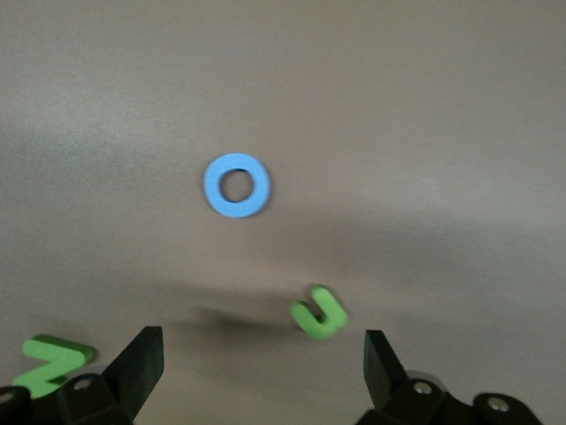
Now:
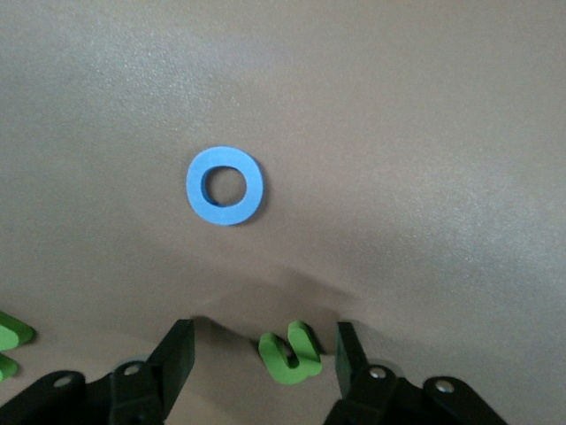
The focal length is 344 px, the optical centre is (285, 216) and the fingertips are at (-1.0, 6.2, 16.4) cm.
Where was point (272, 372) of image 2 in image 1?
[305, 329]
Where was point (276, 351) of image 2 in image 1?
[305, 311]
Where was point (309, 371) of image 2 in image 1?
[339, 322]
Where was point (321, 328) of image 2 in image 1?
[343, 290]
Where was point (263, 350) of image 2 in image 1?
[293, 312]
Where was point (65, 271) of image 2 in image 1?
[107, 287]
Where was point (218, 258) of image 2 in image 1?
[239, 246]
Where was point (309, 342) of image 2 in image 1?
[332, 297]
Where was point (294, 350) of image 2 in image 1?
[320, 307]
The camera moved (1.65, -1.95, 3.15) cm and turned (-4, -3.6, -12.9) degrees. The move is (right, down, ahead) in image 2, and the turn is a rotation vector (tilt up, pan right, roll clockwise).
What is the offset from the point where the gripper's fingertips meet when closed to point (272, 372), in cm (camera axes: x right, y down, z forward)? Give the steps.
Match in image 1: (305, 329)
Lens distortion: small
Corrected for the turn = (305, 329) rotated by (4, 3.6, 12.9) degrees = (303, 307)
Disparity in y = 307 - 372 = -65 px
Pixels from centre = 307 - 216 = 91 px
Depth = (focal length * move down - pixels from centre * move ahead) / disparity = (344 * (-1.95) - 91 * 3.15) / (-65) = (-670.8 - 286.65) / (-65) = -957.45 / (-65) = 14.7 cm
Right of the camera = (x - centre x) * depth / focal length = (272 - 285) * 14.7 / 344 = -0.6 cm
Down from the camera = (y - centre y) * depth / focal length = (372 - 216) * 14.7 / 344 = 6.7 cm
Offset = (right, down, depth) - fingertips = (-0.6, 6.7, 14.7) - (-1.0, 6.2, 16.4) = (0.4, 0.5, -1.7) cm
Between the fingers? yes
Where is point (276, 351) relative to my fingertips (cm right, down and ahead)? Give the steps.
Match in image 1: (305, 311)
Lens distortion: small
Corrected for the turn = (305, 311) rotated by (4, 3.6, 12.9) degrees = (307, 291)
Disparity in y = 291 - 351 = -60 px
Pixels from centre = 291 - 216 = 75 px
Depth = (focal length * move down - pixels from centre * move ahead) / disparity = (344 * (-1.95) - 75 * 3.15) / (-60) = (-670.8 - 236.25) / (-60) = -907.05 / (-60) = 15.1 cm
Right of the camera = (x - centre x) * depth / focal length = (276 - 285) * 15.1 / 344 = -0.4 cm
Down from the camera = (y - centre y) * depth / focal length = (351 - 216) * 15.1 / 344 = 5.9 cm
Offset = (right, down, depth) - fingertips = (-0.4, 5.9, 15.1) - (-1.0, 6.2, 16.4) = (0.6, -0.3, -1.3) cm
Between the fingers? yes
